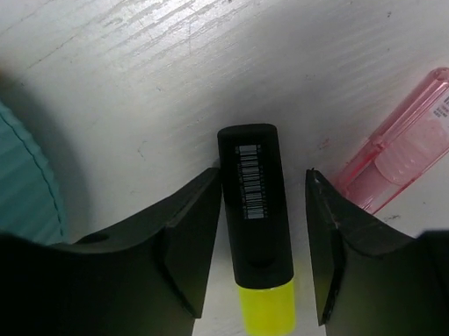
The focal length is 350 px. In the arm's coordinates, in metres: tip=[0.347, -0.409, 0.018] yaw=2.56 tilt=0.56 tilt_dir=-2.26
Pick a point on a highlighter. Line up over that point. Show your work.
Highlighter: pixel (253, 213)
Going straight down, the gripper lands at: (261, 176)
Error right in the image ≈ -0.004 m
Error up in the image ≈ -0.012 m
Image right, in the arm's axes = (cos(yaw), sin(yaw)) = (cos(2.56), sin(2.56)) = (-0.836, 0.549)
Image up, in the arm's axes = (-sin(yaw), cos(yaw)) = (-0.549, -0.836)
Move = error right * image right + error up * image up = -0.004 * (-0.836, 0.549) + (-0.012) * (-0.549, -0.836) = (0.010, 0.008) m
New position = tip + move = (0.347, -0.409) + (0.010, 0.008) = (0.357, -0.401) m
Distance to move = sqrt(0.010^2 + 0.008^2) = 0.013 m
Lined up already (within 0.02 m)? 0.013 < 0.02, so yes
